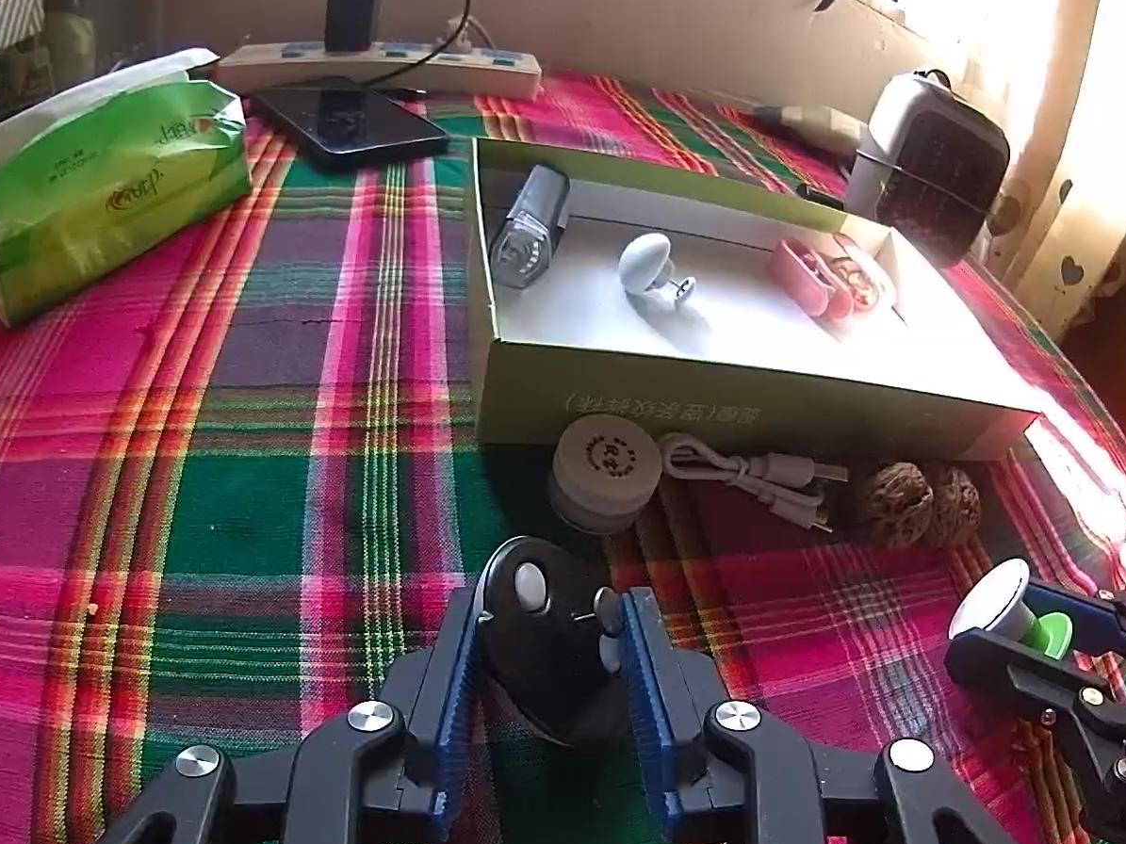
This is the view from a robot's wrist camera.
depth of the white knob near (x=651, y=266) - 20.8 cm
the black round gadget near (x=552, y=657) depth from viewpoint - 10.5 cm
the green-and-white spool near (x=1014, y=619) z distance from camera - 12.5 cm
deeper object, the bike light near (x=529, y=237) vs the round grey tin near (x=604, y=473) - the bike light
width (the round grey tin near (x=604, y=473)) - 2.6 cm
